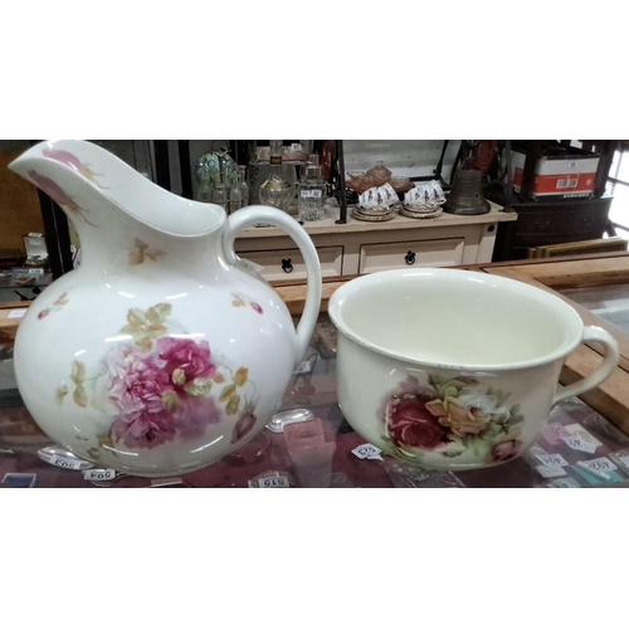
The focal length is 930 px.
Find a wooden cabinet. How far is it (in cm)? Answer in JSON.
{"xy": [375, 244], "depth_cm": 319.2}
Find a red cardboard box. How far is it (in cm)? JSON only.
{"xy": [559, 172], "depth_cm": 332.9}
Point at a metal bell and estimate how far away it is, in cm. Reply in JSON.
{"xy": [467, 194], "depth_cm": 324.4}
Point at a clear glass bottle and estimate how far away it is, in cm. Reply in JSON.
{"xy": [276, 181], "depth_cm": 309.0}
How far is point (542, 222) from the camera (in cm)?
337.1
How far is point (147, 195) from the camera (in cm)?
182.1
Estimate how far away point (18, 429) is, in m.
1.899
